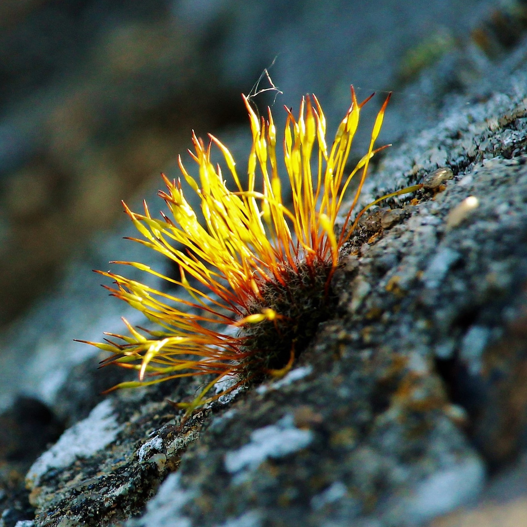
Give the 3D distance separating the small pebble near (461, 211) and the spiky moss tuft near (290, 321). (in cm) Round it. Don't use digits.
two centimetres
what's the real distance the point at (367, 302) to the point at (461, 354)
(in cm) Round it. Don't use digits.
one centimetre
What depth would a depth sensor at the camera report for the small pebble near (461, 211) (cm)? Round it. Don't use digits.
six centimetres
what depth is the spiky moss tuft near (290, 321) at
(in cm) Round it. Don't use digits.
six centimetres
